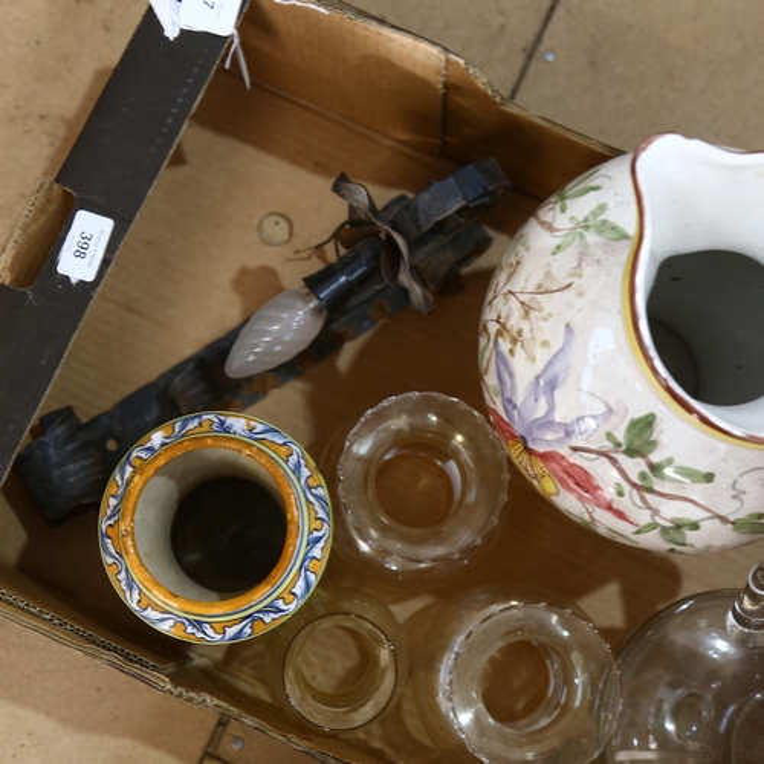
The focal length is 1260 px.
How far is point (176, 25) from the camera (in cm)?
63.1
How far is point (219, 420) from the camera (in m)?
0.626
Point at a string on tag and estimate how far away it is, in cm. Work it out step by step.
Pixel: (240, 57)
Opposite edges: (234, 29), (248, 89)
Size in the image = √((248 - 234)² + (89 - 29)²) = 62 px
Actual size ≈ 3.3 cm
Distance from the camera = focal length × actual size / size in the image = 1260 × 3.3 / 62 = 67.1 cm
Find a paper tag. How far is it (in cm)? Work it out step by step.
Pixel: (84, 246)
Opposite edges: (72, 283), (98, 216)
Size in the image = √((98 - 72)² + (283 - 216)²) = 72 px
Actual size ≈ 3.5 cm
Distance from the camera = focal length × actual size / size in the image = 1260 × 3.5 / 72 = 61.2 cm
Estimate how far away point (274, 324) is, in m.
0.670
